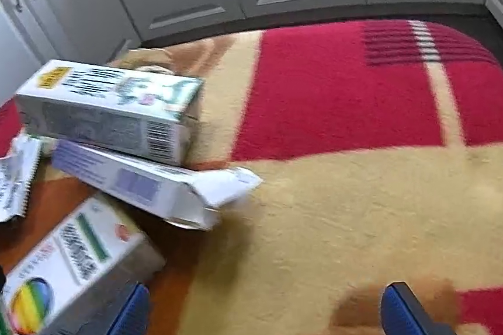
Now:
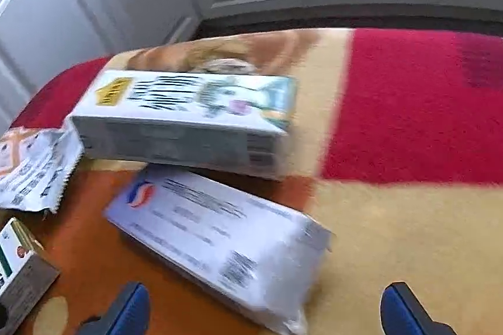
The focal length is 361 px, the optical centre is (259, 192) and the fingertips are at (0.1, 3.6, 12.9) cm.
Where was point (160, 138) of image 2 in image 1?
[81, 119]
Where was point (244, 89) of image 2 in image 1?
[155, 85]
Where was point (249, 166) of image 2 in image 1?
[149, 150]
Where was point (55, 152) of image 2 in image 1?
[8, 173]
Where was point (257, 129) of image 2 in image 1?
[156, 117]
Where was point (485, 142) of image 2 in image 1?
[386, 111]
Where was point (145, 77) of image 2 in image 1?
[80, 68]
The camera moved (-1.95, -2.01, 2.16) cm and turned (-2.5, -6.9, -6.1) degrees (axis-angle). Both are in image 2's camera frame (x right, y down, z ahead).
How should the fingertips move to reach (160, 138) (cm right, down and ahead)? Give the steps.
Same point in image 1: (81, 119)
Lens distortion: too large to triangulate
Estimated depth ≈ 17.7 cm
Right of the camera ≈ -5.1 cm
Down from the camera ≈ -2.8 cm
Offset = (right, down, depth) − fingertips = (-5.1, -2.8, 17.7) − (0.1, 3.6, 12.9) = (-5.2, -6.4, 4.8) cm
Between the fingers? no
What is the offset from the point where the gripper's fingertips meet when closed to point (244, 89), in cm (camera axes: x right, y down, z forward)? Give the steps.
Same point in image 1: (155, 85)
Lens distortion: too large to triangulate
Estimated depth ≈ 17.7 cm
Right of the camera ≈ -0.8 cm
Down from the camera ≈ -5.2 cm
Offset = (right, down, depth) − fingertips = (-0.8, -5.2, 17.7) − (0.1, 3.6, 12.9) = (-0.9, -8.8, 4.8) cm
Between the fingers? no
